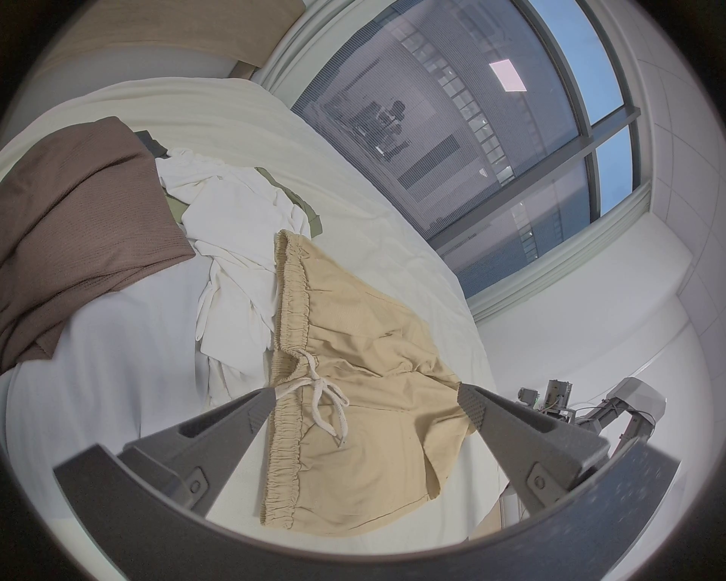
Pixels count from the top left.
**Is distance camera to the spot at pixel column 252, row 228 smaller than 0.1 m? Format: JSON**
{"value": false}

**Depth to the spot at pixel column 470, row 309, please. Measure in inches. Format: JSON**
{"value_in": 69.1}

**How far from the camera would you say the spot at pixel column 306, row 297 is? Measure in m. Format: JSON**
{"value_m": 0.206}

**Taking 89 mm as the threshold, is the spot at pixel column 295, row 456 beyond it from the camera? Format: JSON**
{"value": true}

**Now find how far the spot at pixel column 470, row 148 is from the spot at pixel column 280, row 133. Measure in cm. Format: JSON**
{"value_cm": 113.6}

